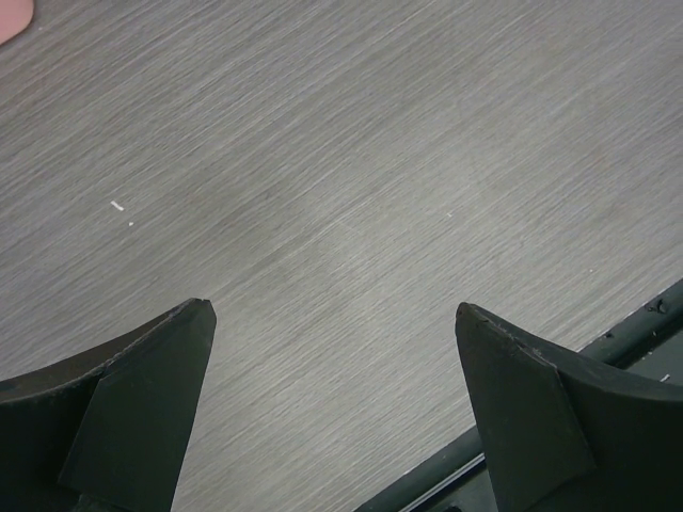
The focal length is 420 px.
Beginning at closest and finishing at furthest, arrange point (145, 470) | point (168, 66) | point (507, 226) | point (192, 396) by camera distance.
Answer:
point (145, 470), point (192, 396), point (168, 66), point (507, 226)

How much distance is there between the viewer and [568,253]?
37.5 cm

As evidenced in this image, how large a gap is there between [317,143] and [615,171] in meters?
0.269

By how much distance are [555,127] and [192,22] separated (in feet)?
1.040

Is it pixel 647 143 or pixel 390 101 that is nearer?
pixel 390 101

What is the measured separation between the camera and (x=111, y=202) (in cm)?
33.4

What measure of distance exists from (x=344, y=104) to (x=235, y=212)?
12.7 cm

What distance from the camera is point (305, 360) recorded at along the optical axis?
35.9 centimetres

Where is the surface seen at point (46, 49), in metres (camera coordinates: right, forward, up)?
(-0.229, 0.321, 0.162)

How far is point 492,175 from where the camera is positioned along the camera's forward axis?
14.30 inches

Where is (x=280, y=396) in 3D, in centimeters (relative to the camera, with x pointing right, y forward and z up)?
(-5.4, 35.9, -11.8)

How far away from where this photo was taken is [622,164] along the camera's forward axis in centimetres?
37.4

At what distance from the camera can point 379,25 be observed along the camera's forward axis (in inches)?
13.57

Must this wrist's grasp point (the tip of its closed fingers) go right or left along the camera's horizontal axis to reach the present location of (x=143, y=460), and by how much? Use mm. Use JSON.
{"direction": "left", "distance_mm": 43}

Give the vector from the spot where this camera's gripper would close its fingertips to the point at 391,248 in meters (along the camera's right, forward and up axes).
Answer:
(0.045, 0.210, 0.027)

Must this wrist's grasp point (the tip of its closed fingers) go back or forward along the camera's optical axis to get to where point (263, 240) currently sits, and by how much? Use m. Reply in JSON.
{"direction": "forward", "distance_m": 0.199}

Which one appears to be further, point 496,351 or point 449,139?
point 449,139

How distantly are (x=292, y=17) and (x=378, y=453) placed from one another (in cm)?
37.8

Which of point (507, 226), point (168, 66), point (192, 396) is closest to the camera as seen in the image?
point (192, 396)

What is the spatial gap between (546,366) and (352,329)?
0.280m

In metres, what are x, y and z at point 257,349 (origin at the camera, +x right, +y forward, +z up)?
(-0.072, 0.354, -0.077)

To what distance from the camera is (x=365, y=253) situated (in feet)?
1.172

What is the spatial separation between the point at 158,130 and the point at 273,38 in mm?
119

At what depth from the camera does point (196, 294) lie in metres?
0.347

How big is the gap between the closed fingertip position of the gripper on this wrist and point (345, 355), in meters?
0.223

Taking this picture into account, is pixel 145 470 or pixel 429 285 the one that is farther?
pixel 429 285

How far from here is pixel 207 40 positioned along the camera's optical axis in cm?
33.2
